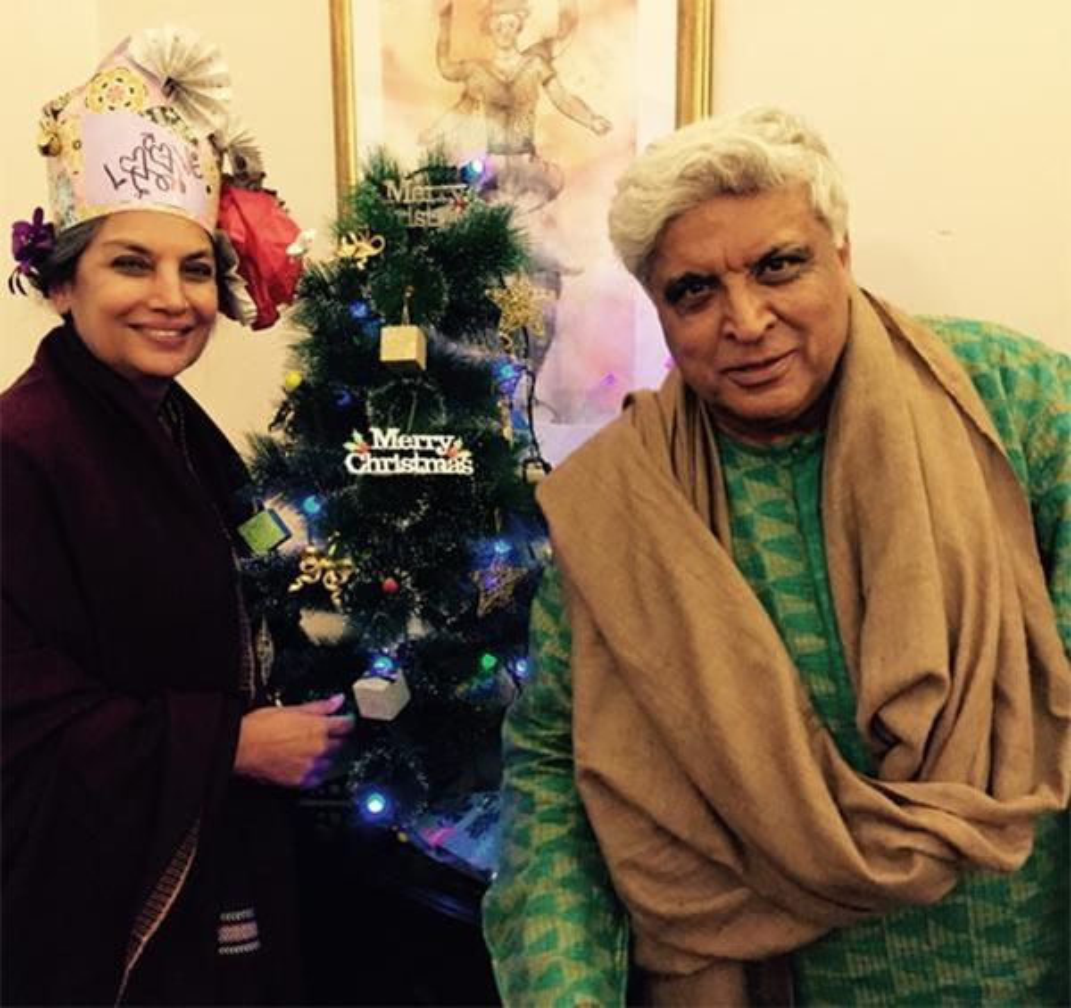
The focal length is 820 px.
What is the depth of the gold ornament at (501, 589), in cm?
131.1
